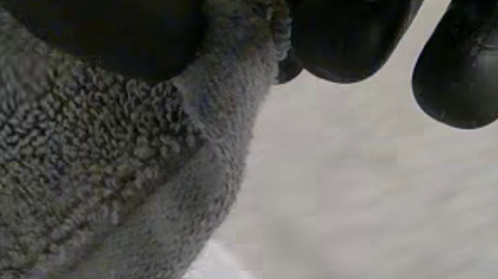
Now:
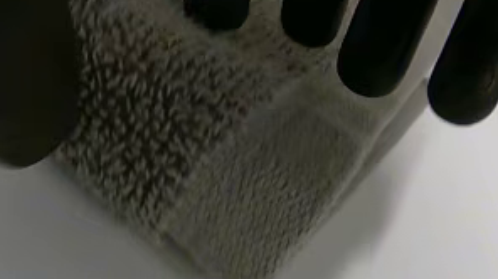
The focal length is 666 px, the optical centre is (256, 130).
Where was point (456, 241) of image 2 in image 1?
out of view
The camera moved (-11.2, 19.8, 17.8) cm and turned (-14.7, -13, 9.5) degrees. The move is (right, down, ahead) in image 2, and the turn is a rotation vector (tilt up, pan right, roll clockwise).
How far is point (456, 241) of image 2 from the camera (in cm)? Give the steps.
Match in image 1: out of view, so can't triangulate
Depth: about 18.0 cm
